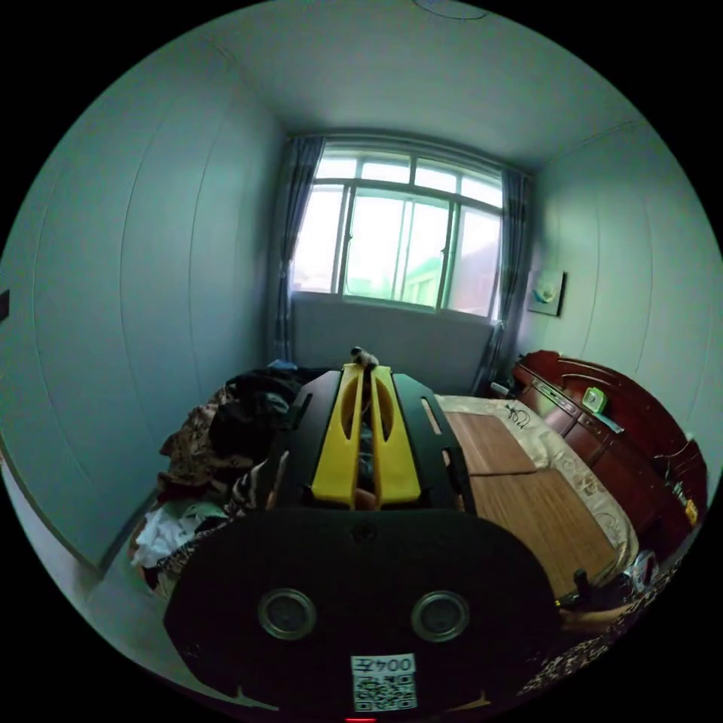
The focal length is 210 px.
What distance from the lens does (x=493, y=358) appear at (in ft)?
9.22

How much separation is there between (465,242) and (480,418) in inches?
93.92

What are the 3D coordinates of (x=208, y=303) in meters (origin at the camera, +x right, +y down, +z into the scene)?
(-1.449, -0.602, 1.585)

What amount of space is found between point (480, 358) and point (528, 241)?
6.371 ft

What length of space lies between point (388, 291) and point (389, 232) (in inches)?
32.97

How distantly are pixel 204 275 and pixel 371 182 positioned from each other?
94.45 inches

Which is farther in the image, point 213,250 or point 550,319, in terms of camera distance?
point 550,319

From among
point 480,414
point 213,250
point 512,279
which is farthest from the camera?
point 512,279

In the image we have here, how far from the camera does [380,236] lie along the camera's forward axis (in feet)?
8.40

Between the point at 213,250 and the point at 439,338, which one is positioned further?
the point at 439,338

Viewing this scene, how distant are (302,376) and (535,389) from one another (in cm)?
253.9

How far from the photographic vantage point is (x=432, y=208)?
2380mm

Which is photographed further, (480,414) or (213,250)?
(480,414)

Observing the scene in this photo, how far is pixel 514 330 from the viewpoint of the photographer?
2.71m

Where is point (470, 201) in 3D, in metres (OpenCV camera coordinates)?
(1.484, -2.365, 2.232)

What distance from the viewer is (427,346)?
284.9 cm

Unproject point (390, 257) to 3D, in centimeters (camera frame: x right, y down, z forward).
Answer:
(33.9, -151.3, 265.3)

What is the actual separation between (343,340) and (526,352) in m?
2.61

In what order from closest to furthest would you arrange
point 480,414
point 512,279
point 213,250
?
point 213,250, point 480,414, point 512,279

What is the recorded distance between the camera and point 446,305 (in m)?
2.83

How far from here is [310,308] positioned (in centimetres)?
274.7

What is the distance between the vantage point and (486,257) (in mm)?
2547

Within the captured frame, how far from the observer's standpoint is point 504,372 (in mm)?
2887
